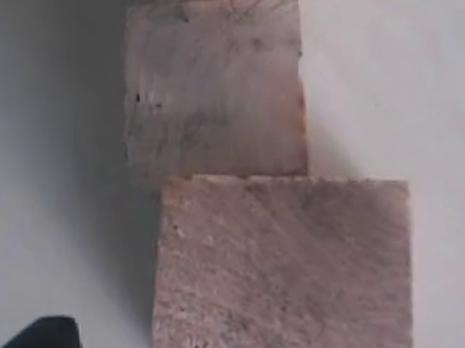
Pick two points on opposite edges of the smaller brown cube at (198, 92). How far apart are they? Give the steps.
Real size ≈ 3.7 cm
Opposite edges: (125, 97), (302, 87)
Size in pixels = sqrt((302 - 125)^2 + (97 - 87)^2) = 177 px
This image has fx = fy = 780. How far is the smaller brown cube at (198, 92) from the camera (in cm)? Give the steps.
Distance from the camera = focal length * real size / size in pixels = 780 * 3.7 / 177 = 16.3 cm
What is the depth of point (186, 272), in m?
0.147
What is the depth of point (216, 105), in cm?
16.3
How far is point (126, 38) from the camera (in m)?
0.167
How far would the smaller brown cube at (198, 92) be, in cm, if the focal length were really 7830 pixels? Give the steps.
Distance from the camera = focal length * real size / size in pixels = 7830 * 3.7 / 177 = 163.7 cm
